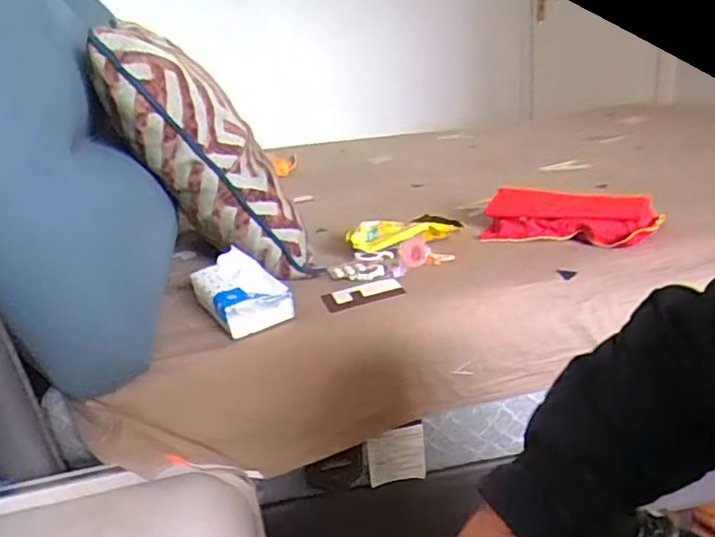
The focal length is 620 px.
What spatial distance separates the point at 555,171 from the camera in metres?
1.506

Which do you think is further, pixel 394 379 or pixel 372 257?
pixel 372 257

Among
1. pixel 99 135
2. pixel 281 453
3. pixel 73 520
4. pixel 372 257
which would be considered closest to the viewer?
pixel 73 520

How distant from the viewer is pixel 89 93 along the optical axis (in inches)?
31.48

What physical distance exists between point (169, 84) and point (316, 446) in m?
0.493

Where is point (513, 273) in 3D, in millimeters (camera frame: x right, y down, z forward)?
(227, 7, 902)

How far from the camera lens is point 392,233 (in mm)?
979

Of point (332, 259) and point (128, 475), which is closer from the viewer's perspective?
point (128, 475)

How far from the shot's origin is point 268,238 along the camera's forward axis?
911 millimetres

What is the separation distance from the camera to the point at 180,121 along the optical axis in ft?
2.666

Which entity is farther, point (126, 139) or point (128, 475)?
point (126, 139)

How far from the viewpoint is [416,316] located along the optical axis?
81.3 cm

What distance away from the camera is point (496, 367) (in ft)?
2.751

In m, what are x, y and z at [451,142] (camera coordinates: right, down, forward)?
(0.296, -0.395, 1.945)

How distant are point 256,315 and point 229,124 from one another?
0.956 feet

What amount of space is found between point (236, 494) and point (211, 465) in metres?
0.042

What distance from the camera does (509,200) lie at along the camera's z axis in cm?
106.1

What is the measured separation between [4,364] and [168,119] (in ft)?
1.134

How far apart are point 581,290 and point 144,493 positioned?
613mm

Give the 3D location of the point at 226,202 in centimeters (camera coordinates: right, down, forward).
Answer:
(-18.4, -9.3, 86.8)

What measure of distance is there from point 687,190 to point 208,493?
1.442 metres

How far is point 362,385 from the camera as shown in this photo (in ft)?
2.596

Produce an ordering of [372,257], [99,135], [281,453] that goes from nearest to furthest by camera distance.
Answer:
[281,453] < [99,135] < [372,257]
